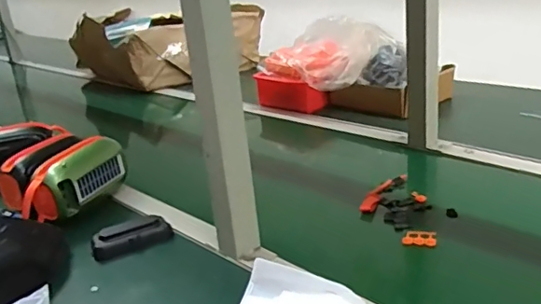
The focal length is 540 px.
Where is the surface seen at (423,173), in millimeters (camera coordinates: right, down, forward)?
(283, 41, 1005)

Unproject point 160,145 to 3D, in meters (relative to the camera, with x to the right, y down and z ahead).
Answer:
(-0.357, -0.023, 1.767)

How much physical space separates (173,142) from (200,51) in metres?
1.198

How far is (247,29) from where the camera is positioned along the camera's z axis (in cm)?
180.0

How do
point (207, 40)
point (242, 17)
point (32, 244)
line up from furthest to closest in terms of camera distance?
point (242, 17) → point (32, 244) → point (207, 40)

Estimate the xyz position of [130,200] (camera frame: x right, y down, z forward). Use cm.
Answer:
(-24.2, 8.4, 93.3)

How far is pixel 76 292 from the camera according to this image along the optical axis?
0.674 meters

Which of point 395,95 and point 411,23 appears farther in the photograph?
point 395,95

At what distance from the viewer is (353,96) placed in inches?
48.96

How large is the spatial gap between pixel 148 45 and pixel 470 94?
35.81 inches

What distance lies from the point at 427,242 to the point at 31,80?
217.8 centimetres

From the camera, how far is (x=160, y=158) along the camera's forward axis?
178.3cm

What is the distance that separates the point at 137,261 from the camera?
72.9 cm

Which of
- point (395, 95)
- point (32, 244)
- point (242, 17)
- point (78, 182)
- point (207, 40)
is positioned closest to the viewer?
point (207, 40)

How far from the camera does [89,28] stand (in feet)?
5.743

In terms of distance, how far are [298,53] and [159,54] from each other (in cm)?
53.2

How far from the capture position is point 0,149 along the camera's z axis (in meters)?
1.054

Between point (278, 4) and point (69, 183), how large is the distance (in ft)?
5.632

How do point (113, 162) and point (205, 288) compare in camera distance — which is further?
point (113, 162)

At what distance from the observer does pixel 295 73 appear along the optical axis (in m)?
1.252

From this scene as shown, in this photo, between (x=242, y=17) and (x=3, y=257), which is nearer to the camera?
(x=3, y=257)

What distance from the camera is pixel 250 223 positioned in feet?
2.288

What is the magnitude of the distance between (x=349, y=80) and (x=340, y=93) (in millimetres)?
78
